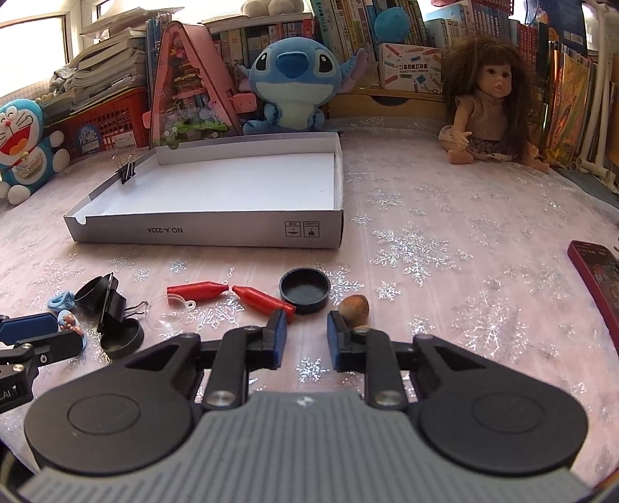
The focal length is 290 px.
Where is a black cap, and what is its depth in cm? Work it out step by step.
Position in the image: (304, 287)
Edge pixels: (280, 293), (330, 288)
Size in the image = sqrt((330 - 280)**2 + (293 - 288)**2) = 50 px
Physical size ~ 3.3 cm
Depth = focal length * physical size / size in the image = 290 * 3.3 / 50 = 19.1 cm
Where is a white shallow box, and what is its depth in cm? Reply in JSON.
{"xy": [263, 189], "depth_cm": 32.2}
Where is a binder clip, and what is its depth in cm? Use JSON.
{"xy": [125, 171], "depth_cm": 34.4}
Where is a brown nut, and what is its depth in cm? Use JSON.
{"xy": [353, 310], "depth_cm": 15.7}
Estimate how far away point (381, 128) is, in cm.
48.3
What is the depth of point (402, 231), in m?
0.248
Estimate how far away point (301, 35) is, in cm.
44.4
